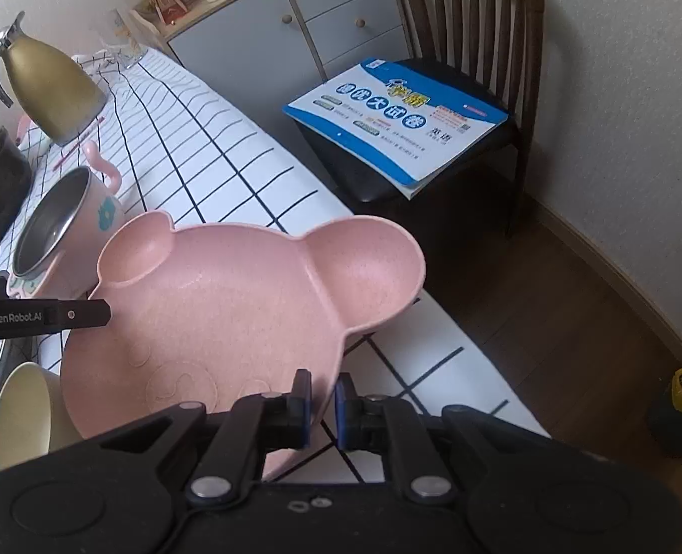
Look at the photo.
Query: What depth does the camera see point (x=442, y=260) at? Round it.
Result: 99cm.
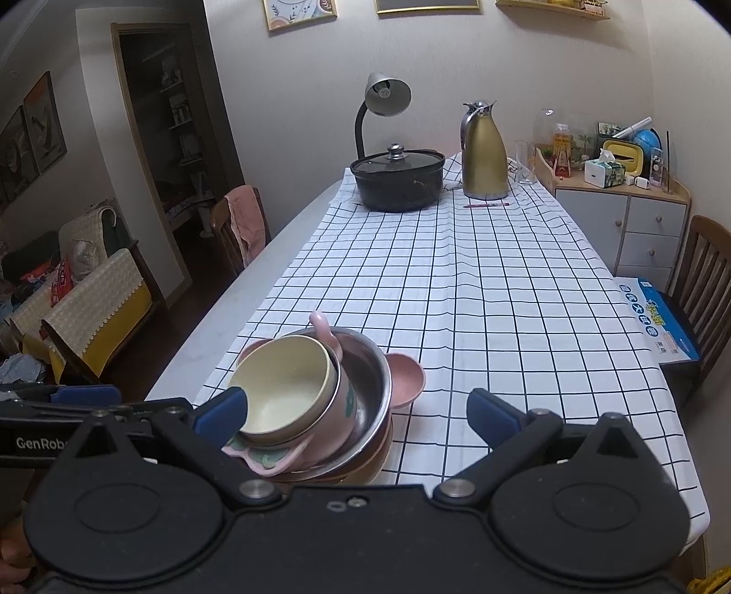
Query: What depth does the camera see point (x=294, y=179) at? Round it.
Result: 140cm.
